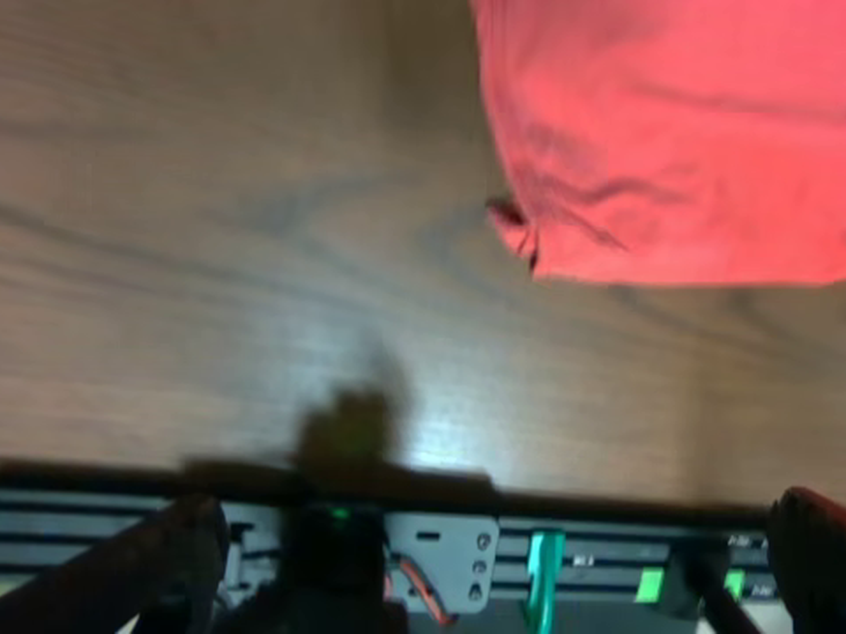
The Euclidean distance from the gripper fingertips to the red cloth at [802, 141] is 36.0 cm.
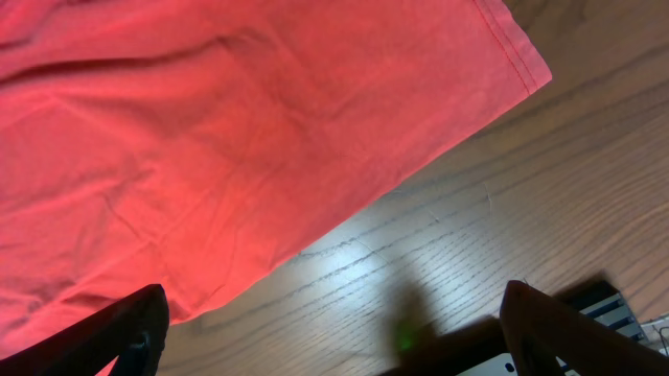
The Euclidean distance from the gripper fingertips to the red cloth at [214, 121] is 23.9 cm.
